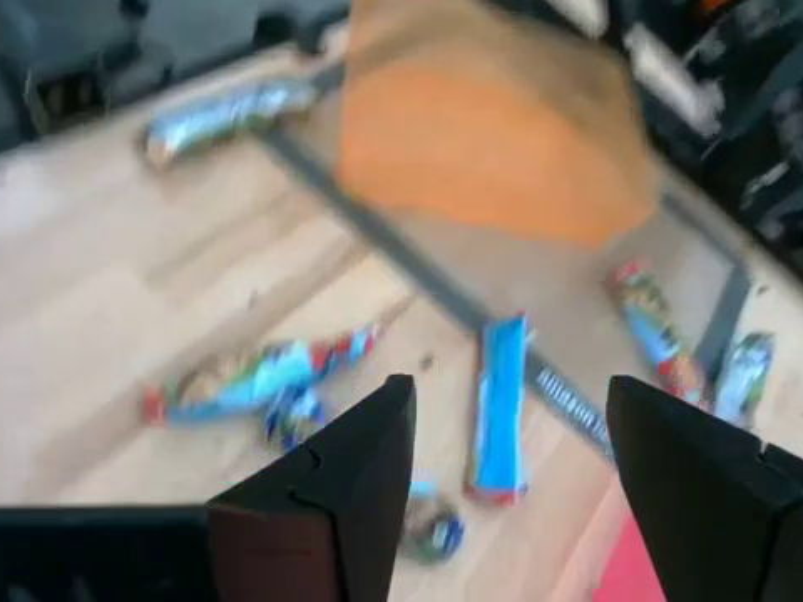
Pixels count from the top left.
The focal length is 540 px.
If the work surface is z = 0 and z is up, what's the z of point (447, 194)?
0.029 m.
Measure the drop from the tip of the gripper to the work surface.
0.231 m.
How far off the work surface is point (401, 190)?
0.024 m.
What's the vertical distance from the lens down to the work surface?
0.325 m.
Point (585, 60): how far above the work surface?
0.062 m.
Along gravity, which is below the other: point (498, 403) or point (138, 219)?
Point (138, 219).
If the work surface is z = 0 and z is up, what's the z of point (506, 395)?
0.025 m.
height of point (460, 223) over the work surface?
0.000 m.
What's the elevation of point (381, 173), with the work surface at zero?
0.035 m.
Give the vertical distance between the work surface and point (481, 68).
0.023 m.
